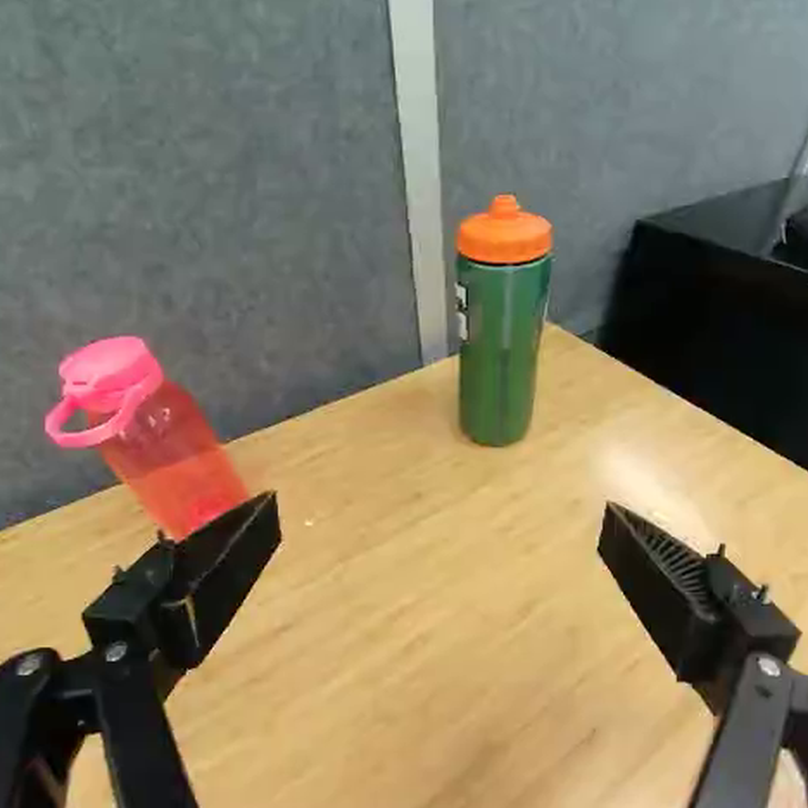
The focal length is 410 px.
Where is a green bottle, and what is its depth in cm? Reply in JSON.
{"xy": [505, 242], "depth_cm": 28.5}
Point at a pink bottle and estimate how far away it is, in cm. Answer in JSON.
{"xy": [152, 434], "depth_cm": 26.4}
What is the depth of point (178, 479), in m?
0.293
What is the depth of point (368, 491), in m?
0.380
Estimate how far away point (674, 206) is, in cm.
65.2
